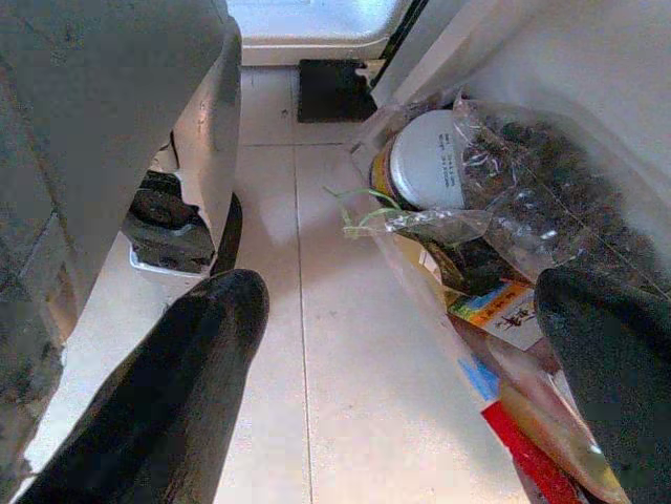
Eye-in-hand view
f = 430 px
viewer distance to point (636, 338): 2.7 inches
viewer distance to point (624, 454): 2.8 inches
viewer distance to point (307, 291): 22.6 inches
